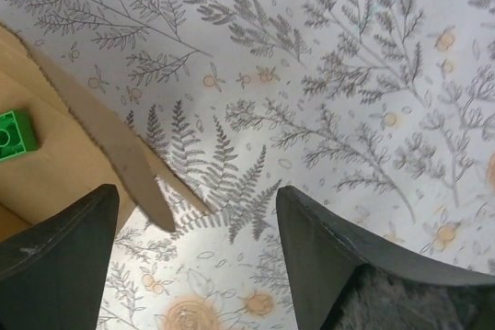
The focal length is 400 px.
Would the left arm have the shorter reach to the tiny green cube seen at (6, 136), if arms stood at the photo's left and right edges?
yes
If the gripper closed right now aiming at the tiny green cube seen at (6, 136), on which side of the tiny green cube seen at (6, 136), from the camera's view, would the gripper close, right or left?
right
